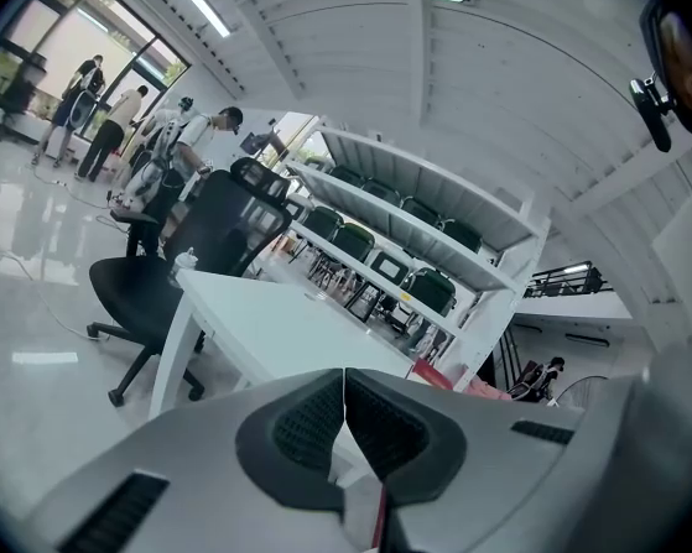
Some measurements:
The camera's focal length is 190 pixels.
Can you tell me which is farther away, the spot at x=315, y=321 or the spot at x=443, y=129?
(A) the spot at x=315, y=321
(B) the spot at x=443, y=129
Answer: (B) the spot at x=443, y=129
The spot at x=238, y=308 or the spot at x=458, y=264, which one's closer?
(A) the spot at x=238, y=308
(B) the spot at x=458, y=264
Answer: (A) the spot at x=238, y=308
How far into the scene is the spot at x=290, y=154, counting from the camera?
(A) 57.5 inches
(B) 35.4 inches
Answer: (A) 57.5 inches
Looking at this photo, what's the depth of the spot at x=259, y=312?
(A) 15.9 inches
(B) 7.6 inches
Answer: (A) 15.9 inches
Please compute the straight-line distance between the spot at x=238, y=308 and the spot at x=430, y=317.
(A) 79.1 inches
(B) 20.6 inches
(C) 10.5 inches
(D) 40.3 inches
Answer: (D) 40.3 inches
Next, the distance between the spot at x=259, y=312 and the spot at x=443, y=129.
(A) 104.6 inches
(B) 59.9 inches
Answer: (A) 104.6 inches
